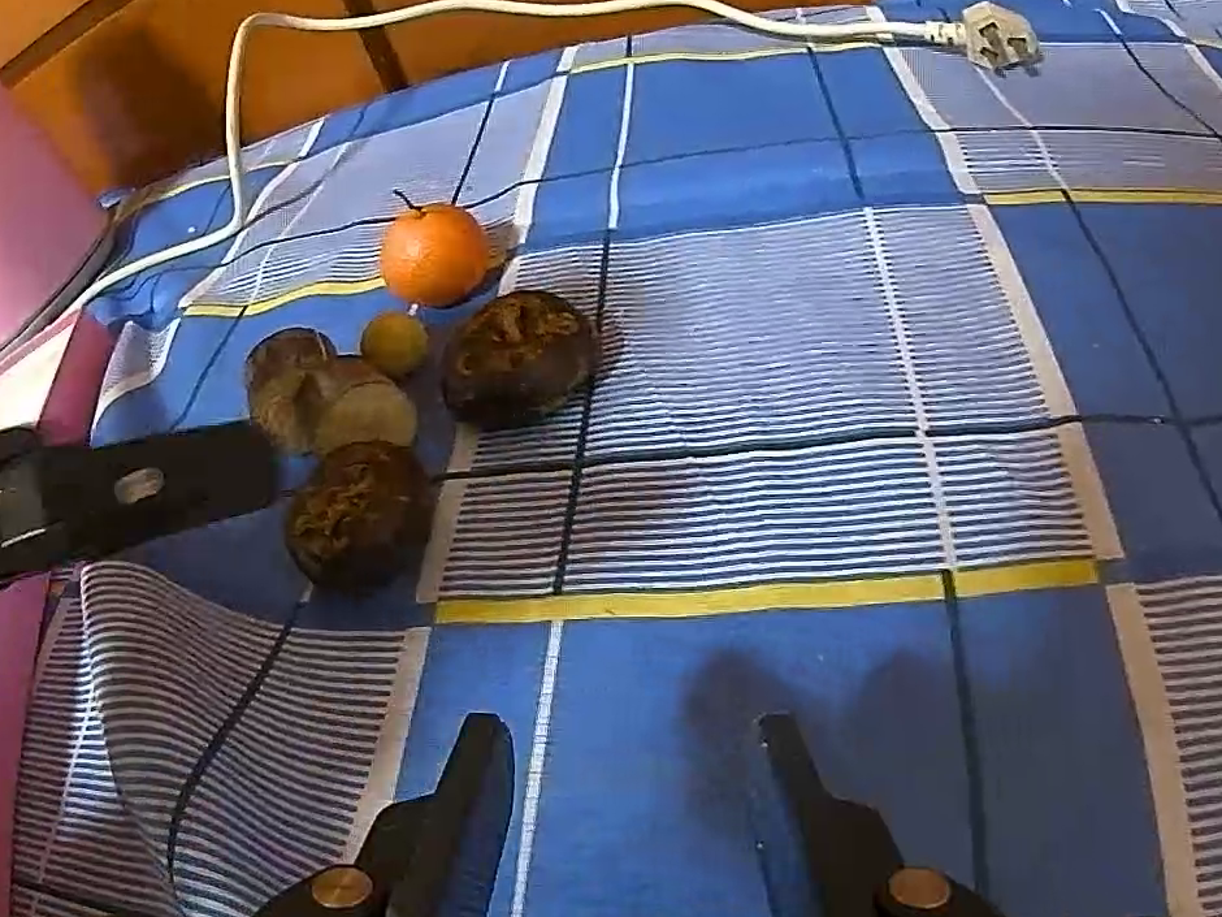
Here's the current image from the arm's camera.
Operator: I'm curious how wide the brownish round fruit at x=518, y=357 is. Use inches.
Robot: 1.9 inches
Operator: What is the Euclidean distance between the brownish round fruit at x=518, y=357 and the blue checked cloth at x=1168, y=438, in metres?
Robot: 0.182 metres
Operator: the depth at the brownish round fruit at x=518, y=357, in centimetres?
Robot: 22.2 centimetres
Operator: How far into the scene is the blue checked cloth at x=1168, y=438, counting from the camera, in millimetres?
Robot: 177 millimetres
